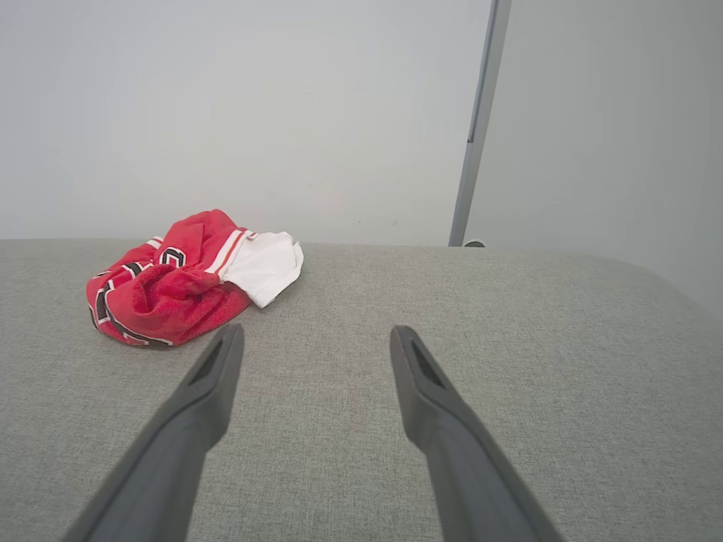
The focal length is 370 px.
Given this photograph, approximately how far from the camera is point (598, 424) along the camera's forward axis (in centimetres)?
26.5

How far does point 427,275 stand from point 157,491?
37.8 centimetres

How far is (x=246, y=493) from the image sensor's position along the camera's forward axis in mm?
203

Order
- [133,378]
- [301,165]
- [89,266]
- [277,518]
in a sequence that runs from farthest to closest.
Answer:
[301,165], [89,266], [133,378], [277,518]

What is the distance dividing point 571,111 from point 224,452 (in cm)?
68.4

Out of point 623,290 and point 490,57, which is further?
point 490,57

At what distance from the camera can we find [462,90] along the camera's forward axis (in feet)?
1.972

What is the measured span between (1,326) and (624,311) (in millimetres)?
597

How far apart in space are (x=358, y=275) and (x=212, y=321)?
0.539 ft

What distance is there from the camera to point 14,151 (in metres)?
0.593

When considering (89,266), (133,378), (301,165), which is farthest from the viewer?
(301,165)

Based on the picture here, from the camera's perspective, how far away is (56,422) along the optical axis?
0.223m

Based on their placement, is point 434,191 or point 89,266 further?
point 434,191

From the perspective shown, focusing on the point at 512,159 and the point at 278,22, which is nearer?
the point at 278,22

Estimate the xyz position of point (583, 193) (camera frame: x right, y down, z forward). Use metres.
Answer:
(0.382, -0.134, 0.690)

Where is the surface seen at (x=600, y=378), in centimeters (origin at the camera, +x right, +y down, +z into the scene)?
(18.1, 8.2, 30.3)

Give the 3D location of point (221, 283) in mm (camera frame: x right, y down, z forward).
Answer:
(-122, 11, 310)

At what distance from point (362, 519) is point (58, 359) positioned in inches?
10.34

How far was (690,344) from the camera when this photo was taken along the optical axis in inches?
13.87

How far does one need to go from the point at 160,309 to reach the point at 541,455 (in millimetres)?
271

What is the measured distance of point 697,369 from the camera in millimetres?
324

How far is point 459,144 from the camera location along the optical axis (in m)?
0.640

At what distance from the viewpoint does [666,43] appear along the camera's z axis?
577mm
